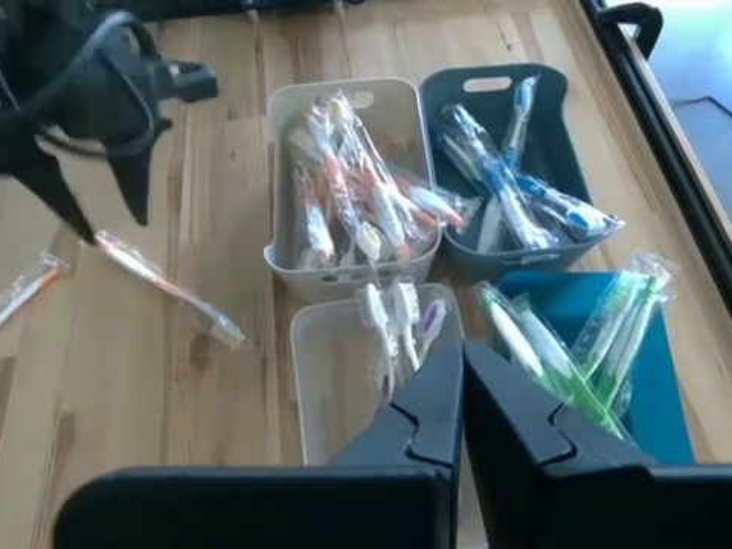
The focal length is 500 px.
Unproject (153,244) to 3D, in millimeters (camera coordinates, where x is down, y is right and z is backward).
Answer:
(-28, -200, -492)

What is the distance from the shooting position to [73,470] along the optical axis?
40.3 centimetres

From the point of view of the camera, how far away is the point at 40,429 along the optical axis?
1.379ft

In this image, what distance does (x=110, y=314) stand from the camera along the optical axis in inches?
18.19

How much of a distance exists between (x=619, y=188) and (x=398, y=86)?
0.24 meters

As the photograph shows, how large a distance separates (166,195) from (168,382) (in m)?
0.19

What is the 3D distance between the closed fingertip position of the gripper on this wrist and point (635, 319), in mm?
288

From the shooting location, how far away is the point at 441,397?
0.07 metres

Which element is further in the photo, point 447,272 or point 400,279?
point 447,272

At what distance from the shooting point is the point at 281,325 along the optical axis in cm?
44.2

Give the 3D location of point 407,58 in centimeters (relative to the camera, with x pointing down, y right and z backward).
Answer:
(-25.7, 5.1, -58.5)

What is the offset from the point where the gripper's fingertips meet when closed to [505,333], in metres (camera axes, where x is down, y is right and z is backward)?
(0.024, 0.079, -0.244)

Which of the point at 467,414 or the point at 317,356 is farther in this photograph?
the point at 317,356

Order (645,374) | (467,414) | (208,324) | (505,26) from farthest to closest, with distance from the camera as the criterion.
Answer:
1. (505,26)
2. (208,324)
3. (645,374)
4. (467,414)

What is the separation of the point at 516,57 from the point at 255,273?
396 millimetres

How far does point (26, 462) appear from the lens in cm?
40.9

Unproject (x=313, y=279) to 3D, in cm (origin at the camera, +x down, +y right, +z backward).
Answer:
(0.4, -3.9, -38.4)

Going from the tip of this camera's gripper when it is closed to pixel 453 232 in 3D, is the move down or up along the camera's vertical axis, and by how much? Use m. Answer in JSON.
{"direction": "up", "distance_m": 0.050}

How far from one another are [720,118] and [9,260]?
1.94 meters

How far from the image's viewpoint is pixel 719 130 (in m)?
1.53

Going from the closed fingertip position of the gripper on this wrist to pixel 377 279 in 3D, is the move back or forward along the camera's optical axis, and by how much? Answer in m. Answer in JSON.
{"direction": "forward", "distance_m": 0.262}

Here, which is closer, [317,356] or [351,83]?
[317,356]

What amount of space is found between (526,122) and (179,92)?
30.0 centimetres

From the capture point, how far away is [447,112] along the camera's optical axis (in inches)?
19.01

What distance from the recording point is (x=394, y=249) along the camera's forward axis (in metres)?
0.37

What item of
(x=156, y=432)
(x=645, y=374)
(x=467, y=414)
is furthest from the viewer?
(x=156, y=432)
